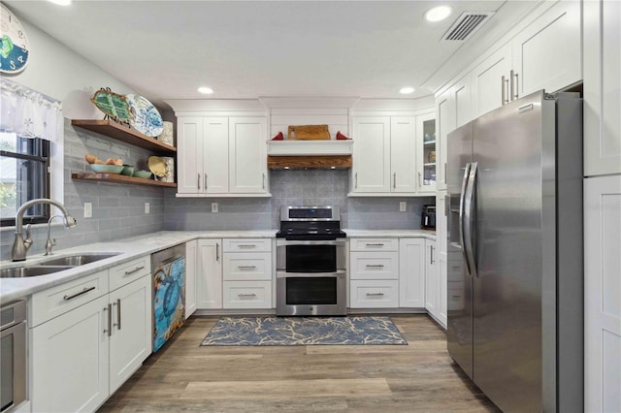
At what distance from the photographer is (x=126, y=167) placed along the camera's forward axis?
8.59 feet

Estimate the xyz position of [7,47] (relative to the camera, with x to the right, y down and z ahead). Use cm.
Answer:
(-181, -95, 184)

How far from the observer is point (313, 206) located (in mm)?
3879

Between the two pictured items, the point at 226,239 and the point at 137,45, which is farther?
the point at 226,239

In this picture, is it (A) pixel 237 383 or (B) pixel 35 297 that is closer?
(B) pixel 35 297

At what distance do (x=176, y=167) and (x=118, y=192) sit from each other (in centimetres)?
86

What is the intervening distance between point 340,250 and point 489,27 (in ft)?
7.52

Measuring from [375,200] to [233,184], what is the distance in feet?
5.82

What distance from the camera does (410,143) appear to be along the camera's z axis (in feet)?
11.8

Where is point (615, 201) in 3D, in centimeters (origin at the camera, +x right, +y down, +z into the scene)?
(126, -2, 127)

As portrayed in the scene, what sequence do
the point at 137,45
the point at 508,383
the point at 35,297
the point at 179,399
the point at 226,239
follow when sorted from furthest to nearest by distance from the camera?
the point at 226,239
the point at 137,45
the point at 179,399
the point at 508,383
the point at 35,297

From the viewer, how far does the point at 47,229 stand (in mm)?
2113

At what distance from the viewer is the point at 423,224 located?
3.82m

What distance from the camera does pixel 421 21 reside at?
2.03 m

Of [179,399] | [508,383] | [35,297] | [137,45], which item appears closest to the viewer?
[35,297]

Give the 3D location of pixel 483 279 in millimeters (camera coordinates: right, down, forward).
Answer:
(1022, 432, 1813)

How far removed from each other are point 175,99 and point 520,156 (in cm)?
341

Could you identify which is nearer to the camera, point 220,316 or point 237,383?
point 237,383

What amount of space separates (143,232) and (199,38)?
2173mm

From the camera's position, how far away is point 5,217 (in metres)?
1.91

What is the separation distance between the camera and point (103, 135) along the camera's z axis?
2715 millimetres

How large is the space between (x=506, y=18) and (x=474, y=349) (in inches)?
81.7

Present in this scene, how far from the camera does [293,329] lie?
302 centimetres
